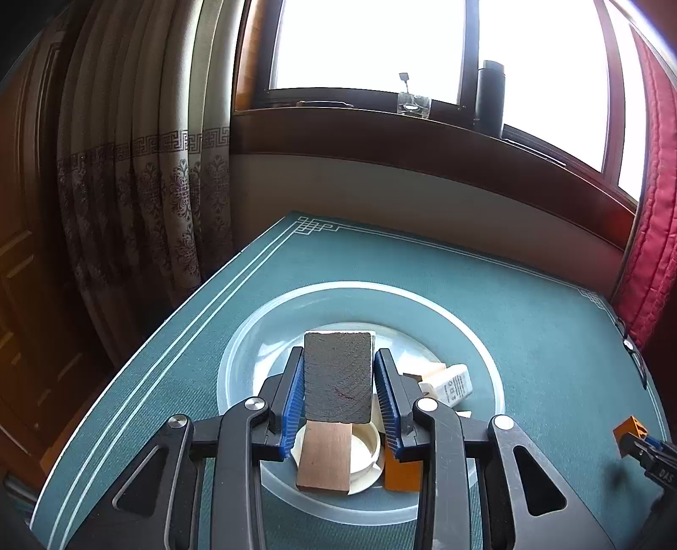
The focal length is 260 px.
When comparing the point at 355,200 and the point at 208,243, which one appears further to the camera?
the point at 208,243

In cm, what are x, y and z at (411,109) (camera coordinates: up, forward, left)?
(35.7, 42.1, -14.8)

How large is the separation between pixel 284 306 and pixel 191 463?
7.39 inches

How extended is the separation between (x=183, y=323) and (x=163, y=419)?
11.2 centimetres

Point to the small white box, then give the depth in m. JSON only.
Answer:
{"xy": [455, 384], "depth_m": 0.179}

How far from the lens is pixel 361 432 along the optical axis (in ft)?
0.484

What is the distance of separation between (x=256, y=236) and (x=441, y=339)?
0.540 m

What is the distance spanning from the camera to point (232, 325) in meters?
0.246

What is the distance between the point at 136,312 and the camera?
28.24 inches

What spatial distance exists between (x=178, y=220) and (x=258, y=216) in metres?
0.200

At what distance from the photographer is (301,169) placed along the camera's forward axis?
1.717 ft

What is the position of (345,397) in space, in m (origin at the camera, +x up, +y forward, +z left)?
(-0.045, 0.098, -0.003)

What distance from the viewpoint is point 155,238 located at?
55.4cm

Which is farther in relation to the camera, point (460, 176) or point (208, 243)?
point (208, 243)

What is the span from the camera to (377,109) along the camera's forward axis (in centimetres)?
48.2

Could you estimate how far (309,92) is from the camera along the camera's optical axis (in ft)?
1.646

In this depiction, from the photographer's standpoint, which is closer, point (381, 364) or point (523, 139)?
point (381, 364)

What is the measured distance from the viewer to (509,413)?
0.180 meters
